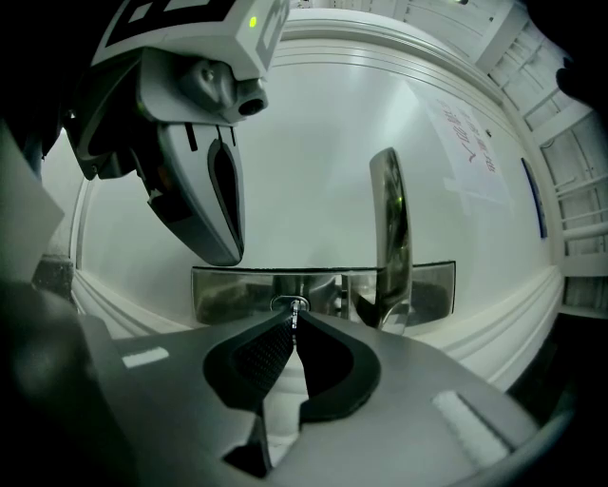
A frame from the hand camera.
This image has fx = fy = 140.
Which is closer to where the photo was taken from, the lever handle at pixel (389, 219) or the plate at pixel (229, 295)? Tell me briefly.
The lever handle is the nearer one.

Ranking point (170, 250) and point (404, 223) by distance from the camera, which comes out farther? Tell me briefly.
Farther: point (170, 250)

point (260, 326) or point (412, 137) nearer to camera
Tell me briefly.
Point (260, 326) sits closer.

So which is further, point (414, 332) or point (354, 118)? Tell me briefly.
Point (354, 118) is further away.

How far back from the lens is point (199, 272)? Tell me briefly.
I'd say 6.0 in.

